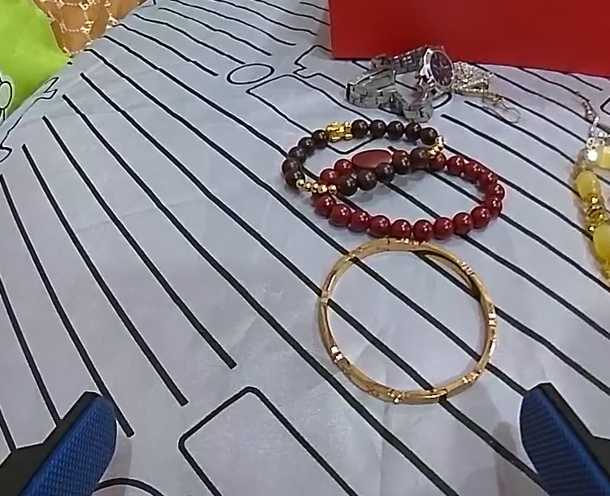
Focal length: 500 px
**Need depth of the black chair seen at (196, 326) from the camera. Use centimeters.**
I can't find the black chair in this picture.

**Is a red box in the frame?**
yes

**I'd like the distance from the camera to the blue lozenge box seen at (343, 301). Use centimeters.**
I can't spot any blue lozenge box.

**How far away from the viewer does pixel (144, 101) sit (centimeters)?**
Its depth is about 25.9cm.

